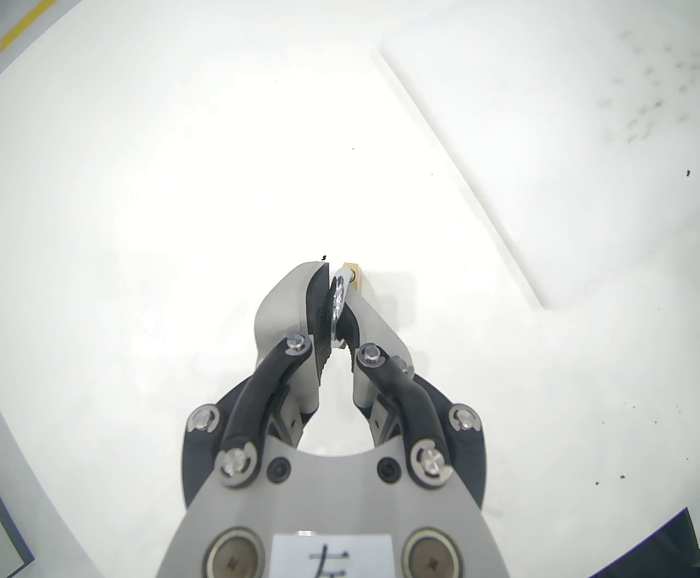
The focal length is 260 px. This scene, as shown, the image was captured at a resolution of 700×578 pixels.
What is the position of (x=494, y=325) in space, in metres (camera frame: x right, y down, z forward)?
(0.097, 0.023, 0.163)

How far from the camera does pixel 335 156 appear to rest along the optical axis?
0.165m

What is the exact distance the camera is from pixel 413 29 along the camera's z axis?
0.521 ft

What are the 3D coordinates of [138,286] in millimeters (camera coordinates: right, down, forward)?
(-139, -2, 175)

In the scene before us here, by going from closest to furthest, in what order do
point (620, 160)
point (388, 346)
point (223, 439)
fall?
point (223, 439) < point (388, 346) < point (620, 160)

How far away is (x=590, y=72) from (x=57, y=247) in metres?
0.390

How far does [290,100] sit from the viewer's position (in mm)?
165

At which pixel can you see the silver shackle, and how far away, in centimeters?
(338, 297), 11.8 centimeters

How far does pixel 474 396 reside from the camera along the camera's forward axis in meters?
0.166

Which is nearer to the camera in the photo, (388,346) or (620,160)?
(388,346)

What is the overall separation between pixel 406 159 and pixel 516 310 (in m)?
0.117

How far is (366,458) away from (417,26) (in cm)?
23.6

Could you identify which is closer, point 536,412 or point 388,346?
point 388,346

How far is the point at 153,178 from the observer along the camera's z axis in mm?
172

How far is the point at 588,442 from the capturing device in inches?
6.44

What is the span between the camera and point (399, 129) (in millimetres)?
162

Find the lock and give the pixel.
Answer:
[350,271]

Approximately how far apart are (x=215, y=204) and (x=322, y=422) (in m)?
0.160

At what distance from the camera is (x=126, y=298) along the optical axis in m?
0.176
